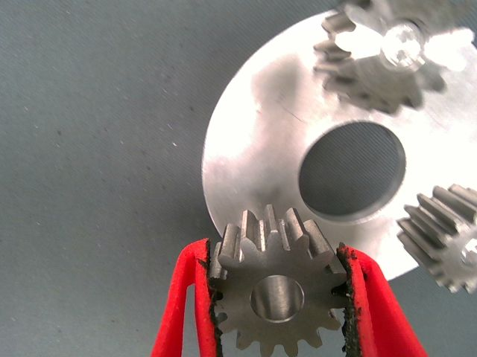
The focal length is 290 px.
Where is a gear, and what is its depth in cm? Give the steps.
Location: (276, 273)
Edge pixels: (211, 282), (346, 279)
Size in the image = √((346 - 211)² + (282 - 279)²) = 135 px
Physical size ≈ 3.8 cm
Depth = focal length · physical size / size in the image = 290 · 3.8 / 135 = 8.2 cm
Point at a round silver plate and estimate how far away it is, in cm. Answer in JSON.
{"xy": [276, 109], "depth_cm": 12.4}
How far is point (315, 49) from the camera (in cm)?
11.4
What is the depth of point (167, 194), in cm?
14.2
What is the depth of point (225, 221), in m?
0.14
